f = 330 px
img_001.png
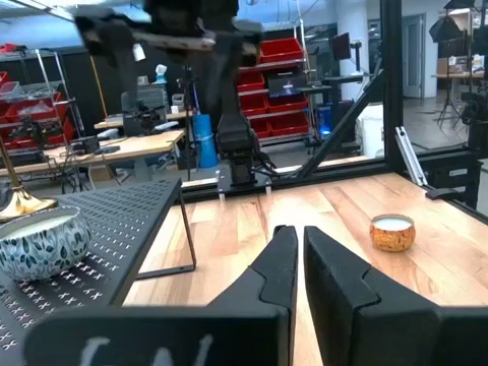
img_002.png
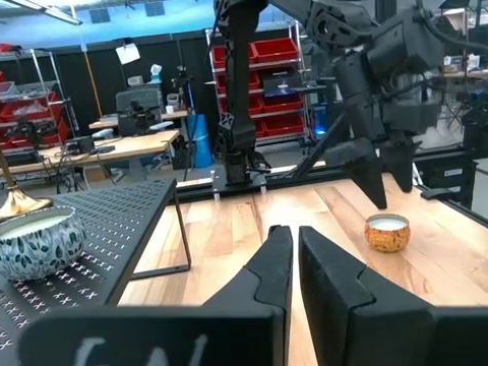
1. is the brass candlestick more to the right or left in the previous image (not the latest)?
left
